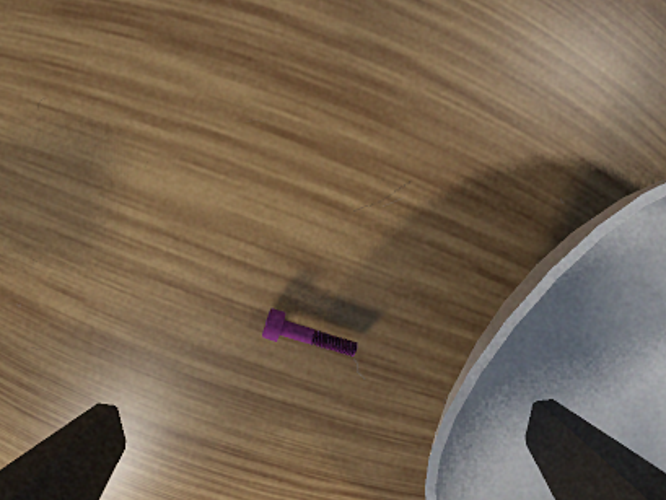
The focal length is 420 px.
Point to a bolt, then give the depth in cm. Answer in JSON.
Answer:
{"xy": [305, 334], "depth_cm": 12.6}

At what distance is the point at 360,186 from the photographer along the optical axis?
0.386ft

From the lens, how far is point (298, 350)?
0.445ft

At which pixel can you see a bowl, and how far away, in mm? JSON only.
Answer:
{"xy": [604, 360], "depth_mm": 137}

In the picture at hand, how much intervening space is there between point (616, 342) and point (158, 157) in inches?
6.73

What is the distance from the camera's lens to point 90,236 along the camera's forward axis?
12.1 centimetres

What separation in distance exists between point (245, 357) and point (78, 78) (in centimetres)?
10.4

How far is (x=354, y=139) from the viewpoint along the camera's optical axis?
113 millimetres

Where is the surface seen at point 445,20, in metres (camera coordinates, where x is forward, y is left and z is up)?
(0.102, -0.031, 0.063)

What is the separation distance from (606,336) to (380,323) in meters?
0.087

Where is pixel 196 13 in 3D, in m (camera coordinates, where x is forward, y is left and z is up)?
(0.100, 0.037, 0.065)

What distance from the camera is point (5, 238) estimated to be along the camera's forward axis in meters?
0.120

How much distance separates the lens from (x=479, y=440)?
13.3 centimetres

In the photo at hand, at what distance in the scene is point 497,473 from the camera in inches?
5.46

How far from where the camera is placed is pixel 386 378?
140 millimetres

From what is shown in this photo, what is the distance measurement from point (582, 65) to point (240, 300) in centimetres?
12.9
